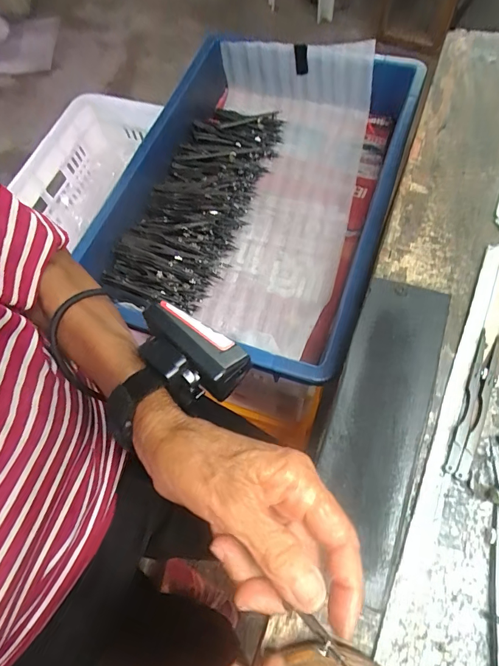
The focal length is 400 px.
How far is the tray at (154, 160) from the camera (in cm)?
46.1
